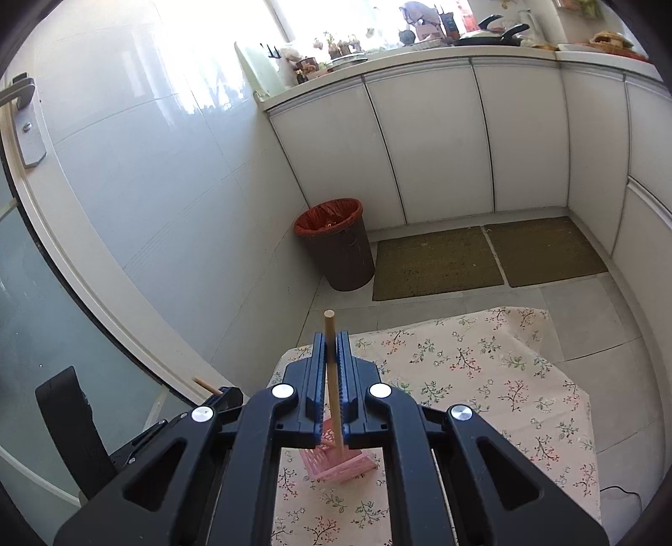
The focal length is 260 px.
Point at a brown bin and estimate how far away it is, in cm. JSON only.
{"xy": [332, 232], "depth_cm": 84.2}
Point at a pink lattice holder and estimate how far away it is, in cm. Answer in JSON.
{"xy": [323, 463], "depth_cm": 28.6}
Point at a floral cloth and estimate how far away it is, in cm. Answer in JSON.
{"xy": [481, 360], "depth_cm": 36.7}
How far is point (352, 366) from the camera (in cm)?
9.5
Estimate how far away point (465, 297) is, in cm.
79.6
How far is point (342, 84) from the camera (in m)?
0.732
